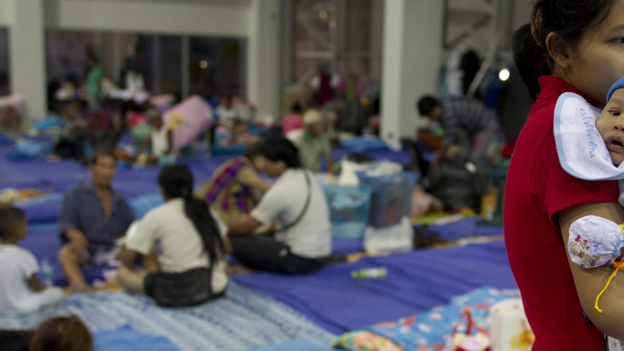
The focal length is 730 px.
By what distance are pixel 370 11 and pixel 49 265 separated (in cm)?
1054

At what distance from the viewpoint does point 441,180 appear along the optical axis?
711 centimetres

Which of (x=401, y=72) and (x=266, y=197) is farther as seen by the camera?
(x=401, y=72)

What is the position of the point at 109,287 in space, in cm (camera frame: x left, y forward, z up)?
(132, 479, -73)

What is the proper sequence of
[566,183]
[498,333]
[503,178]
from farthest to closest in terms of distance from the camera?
[503,178] → [498,333] → [566,183]

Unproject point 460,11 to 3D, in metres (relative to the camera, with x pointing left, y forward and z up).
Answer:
(-2.46, 12.00, 2.72)

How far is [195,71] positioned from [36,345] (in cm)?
1337

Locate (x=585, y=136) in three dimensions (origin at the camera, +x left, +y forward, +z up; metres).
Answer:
(-0.37, 0.96, 0.05)

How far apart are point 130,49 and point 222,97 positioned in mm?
2082

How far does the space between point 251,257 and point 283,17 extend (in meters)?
11.7

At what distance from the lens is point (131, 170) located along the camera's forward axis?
8978 millimetres

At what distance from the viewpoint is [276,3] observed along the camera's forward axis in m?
15.9

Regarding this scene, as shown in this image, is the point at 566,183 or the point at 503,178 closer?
the point at 566,183

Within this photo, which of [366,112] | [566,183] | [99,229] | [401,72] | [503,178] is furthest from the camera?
[366,112]

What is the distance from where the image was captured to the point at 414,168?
7714 millimetres

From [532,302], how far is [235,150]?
9733 mm

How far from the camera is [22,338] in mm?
2977

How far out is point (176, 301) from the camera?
4343 mm

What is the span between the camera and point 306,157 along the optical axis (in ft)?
24.2

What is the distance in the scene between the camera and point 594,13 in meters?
1.02

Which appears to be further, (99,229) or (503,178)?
(503,178)

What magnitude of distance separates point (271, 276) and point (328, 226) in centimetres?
54

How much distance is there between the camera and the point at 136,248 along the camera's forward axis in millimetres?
4431
